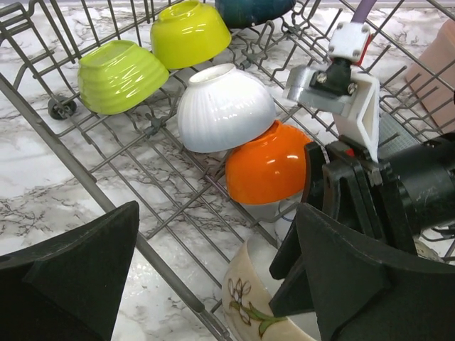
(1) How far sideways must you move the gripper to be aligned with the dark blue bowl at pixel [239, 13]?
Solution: Maybe 2.0 centimetres right.
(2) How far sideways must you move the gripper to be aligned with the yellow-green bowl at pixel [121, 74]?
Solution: Maybe 11.3 centimetres left.
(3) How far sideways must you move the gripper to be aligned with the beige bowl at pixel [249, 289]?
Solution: Maybe 2.3 centimetres right.
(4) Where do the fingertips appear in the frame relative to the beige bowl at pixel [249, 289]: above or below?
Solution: In the frame, the fingertips are above the beige bowl at pixel [249, 289].
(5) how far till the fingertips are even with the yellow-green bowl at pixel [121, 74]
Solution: 20.0 centimetres more.
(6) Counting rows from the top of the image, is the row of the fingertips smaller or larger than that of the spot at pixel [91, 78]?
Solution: The row number is larger for the fingertips.
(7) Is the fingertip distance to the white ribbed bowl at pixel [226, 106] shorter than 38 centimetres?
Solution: yep
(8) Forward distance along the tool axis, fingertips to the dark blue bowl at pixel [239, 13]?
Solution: 34.0 centimetres along the approach axis.
